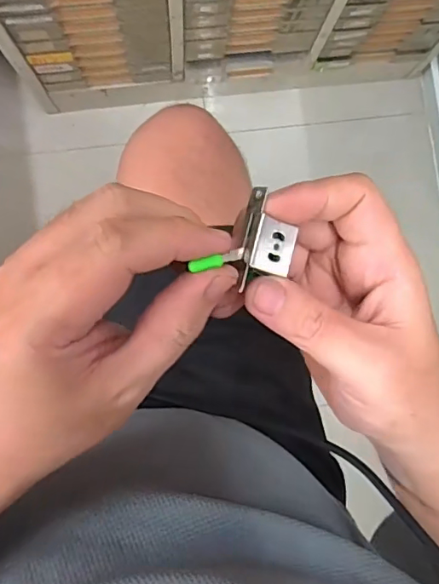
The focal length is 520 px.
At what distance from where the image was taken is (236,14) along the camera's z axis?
78.6cm

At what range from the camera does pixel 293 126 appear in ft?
3.630

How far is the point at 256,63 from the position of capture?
932 mm

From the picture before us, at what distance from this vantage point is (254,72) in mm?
948

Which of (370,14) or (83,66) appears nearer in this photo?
(370,14)

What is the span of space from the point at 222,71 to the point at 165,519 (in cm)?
81.8

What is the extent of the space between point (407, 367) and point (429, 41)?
924 mm

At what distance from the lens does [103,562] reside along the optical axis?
0.299 m

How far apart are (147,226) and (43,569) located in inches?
8.62

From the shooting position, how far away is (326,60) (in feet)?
3.122

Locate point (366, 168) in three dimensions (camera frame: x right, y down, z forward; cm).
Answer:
(33.1, -28.0, 113.3)

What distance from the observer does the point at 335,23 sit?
2.705 feet

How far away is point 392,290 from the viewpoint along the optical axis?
237mm

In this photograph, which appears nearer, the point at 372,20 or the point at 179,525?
the point at 179,525

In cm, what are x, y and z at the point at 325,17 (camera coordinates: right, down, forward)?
(17.1, -44.6, 80.7)

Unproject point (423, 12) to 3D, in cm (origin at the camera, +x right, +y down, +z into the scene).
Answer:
(34.0, -46.8, 82.2)

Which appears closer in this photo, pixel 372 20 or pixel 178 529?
pixel 178 529

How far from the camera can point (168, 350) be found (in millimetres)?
216

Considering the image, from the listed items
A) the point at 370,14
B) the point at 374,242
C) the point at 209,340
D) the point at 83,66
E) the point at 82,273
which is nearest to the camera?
the point at 82,273

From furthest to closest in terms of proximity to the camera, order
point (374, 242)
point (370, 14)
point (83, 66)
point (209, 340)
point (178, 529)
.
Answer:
1. point (83, 66)
2. point (370, 14)
3. point (209, 340)
4. point (178, 529)
5. point (374, 242)

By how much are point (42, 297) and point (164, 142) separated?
34.4cm

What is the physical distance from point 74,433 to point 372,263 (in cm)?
15.2

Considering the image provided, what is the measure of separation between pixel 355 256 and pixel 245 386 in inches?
9.80
